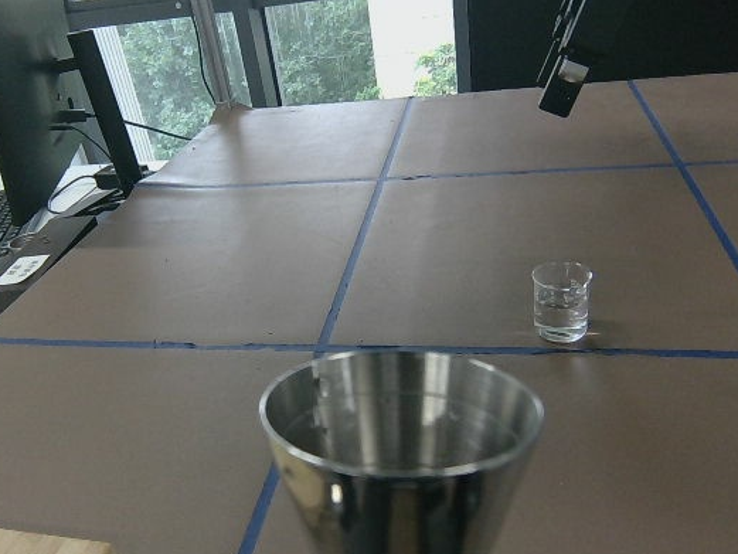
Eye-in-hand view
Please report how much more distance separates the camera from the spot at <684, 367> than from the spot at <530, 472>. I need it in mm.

About 74 mm

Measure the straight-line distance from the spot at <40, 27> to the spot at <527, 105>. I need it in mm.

About 811 mm

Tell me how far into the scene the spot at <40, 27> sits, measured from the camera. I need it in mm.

About 999 mm

